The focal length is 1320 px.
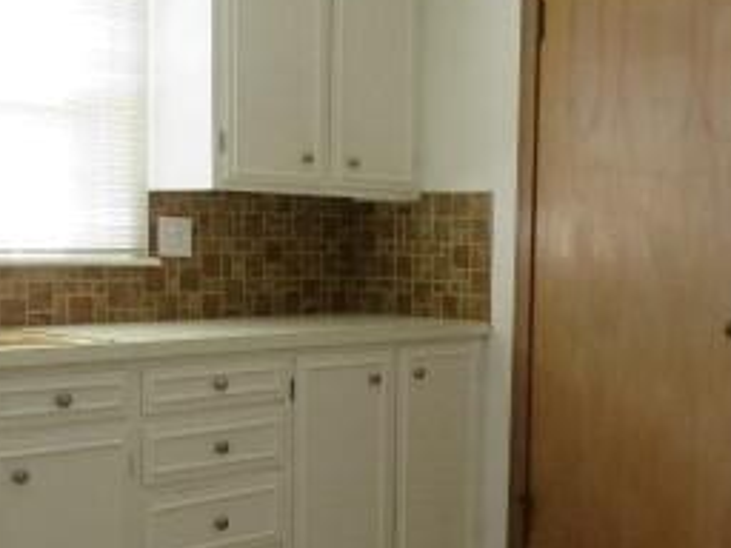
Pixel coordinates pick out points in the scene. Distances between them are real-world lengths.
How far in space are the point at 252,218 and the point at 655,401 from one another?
1435 millimetres

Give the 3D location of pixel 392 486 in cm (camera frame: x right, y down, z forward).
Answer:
(8, 64, 396)

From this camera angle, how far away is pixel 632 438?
3.85 m

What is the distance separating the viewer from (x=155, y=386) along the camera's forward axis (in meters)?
3.35

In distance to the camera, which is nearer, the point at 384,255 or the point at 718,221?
the point at 718,221

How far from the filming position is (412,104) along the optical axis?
4.35m

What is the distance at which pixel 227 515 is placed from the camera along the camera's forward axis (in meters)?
3.53

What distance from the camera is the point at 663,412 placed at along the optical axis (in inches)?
148

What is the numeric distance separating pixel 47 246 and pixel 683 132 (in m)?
1.81

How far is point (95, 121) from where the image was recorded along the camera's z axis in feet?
12.8

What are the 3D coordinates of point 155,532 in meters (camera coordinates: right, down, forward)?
(-0.52, 0.65, 3.36)

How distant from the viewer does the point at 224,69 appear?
151 inches

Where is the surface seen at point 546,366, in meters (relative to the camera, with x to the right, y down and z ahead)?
(0.57, 0.29, 4.07)

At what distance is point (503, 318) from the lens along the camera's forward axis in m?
4.20

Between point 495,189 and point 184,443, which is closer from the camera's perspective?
point 184,443

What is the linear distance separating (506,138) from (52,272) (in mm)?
1413

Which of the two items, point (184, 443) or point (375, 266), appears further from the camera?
point (375, 266)

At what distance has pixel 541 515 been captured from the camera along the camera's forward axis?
13.4 ft

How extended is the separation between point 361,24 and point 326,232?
0.75 metres

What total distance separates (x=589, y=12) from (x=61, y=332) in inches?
69.4

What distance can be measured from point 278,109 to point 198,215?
1.50ft
